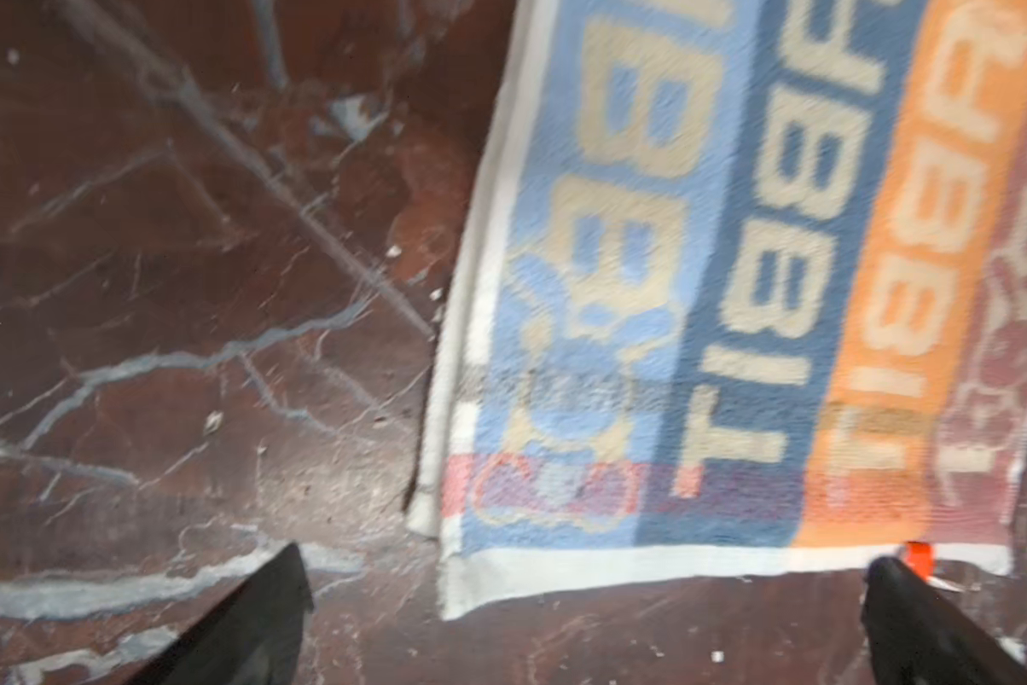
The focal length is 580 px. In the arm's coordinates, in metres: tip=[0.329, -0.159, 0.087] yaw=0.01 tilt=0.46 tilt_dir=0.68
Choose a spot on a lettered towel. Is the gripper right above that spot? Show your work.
Lettered towel: pixel (861, 47)
Spot straight below the gripper: (477, 404)
Gap right in the image ≈ 0.127 m
Gap up in the image ≈ 0.098 m
Image right, in the arm's axes = (cos(yaw), sin(yaw)) = (cos(0.01), sin(0.01)) = (1.000, 0.010)
Image up, in the arm's axes = (-sin(yaw), cos(yaw)) = (-0.010, 1.000)
Move = gap right · image right + gap up · image up = 0.127 · (1.000, 0.010) + 0.098 · (-0.010, 1.000) = (0.126, 0.099) m
Goal = tip + move = (0.329, -0.159) + (0.126, 0.099) = (0.455, -0.060) m
Length of the move = √(0.126² + 0.099²) = 0.160 m
Lined up (within 0.02 m)? 0.160 ≥ 0.02, so no
